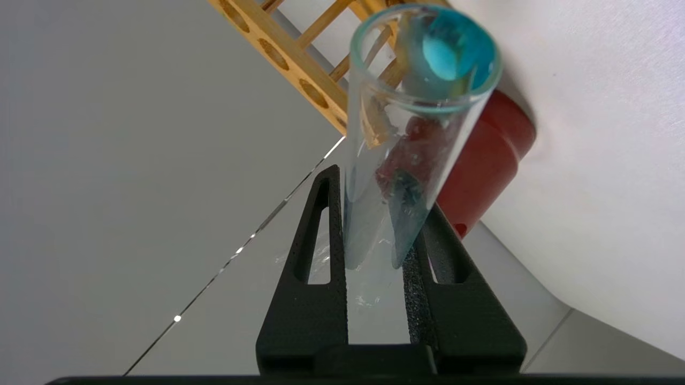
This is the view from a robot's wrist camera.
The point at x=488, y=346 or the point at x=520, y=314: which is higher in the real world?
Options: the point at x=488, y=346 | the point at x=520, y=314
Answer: the point at x=488, y=346
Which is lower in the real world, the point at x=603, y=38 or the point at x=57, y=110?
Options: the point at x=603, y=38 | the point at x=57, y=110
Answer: the point at x=603, y=38
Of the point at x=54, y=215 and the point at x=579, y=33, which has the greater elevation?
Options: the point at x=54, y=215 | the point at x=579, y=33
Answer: the point at x=54, y=215
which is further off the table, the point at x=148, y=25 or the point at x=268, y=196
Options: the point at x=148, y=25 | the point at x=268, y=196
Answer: the point at x=268, y=196
